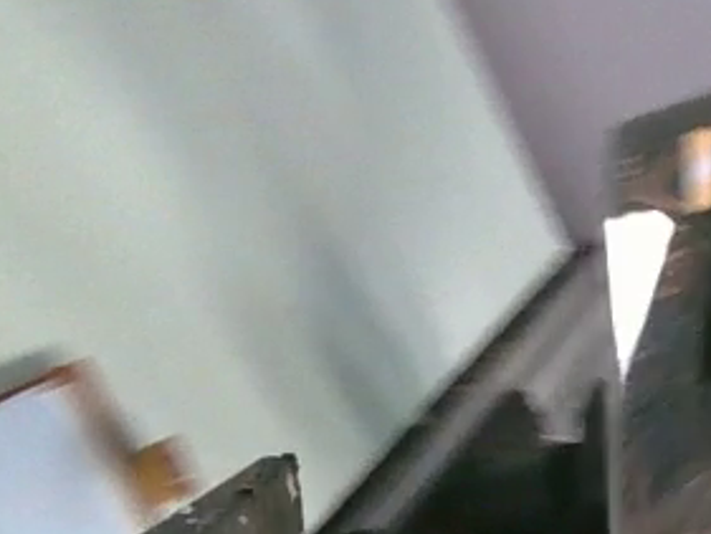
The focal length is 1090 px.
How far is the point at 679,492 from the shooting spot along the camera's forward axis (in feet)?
0.488

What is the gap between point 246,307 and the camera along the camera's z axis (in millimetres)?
497

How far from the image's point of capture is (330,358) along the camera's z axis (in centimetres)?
52.8

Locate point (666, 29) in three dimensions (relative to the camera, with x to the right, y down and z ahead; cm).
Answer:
(21.0, -16.1, 72.1)

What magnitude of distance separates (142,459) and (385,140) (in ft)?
0.876

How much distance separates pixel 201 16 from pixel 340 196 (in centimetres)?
10.9

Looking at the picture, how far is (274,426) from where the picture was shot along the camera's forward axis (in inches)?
19.12

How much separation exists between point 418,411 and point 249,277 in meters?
0.122

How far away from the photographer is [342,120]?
1.973 ft

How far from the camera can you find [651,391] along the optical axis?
0.140 m

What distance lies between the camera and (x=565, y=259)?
758 mm

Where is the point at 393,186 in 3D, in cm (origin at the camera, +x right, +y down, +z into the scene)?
(2.4, -4.4, 61.8)

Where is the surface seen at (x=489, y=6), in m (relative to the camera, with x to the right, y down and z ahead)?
(0.096, -0.181, 0.771)

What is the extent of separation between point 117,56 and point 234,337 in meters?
0.127

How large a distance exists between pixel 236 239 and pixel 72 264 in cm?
9.1

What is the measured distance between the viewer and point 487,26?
773mm

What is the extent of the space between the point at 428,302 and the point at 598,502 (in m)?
0.167

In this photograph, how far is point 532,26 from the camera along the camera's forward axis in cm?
76.4
